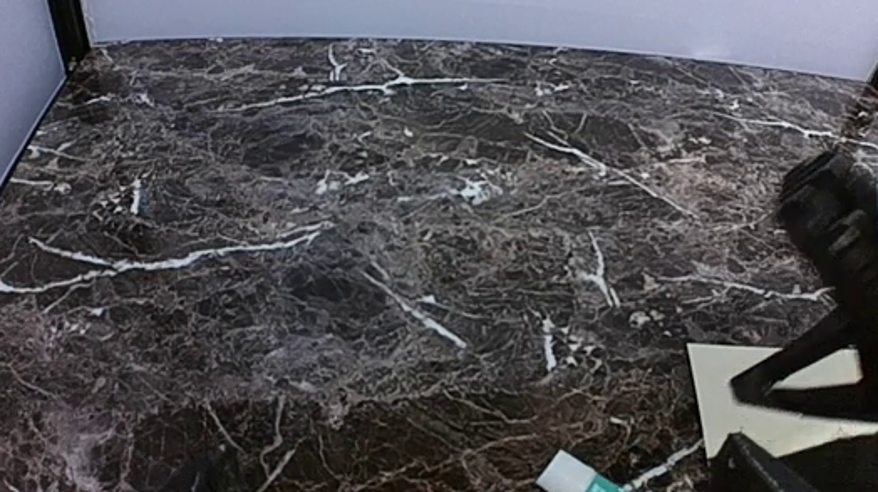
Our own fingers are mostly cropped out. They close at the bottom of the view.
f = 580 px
In the wrist view, the vertical jog that puts the tool tip in line with the small white cap at pixel (568, 477) is 16.3 cm down.
The fingertips would come level with the small white cap at pixel (568, 477) after a forward move of 11.7 cm.
Compared with the jaws, the small white cap at pixel (568, 477) is off to the right.
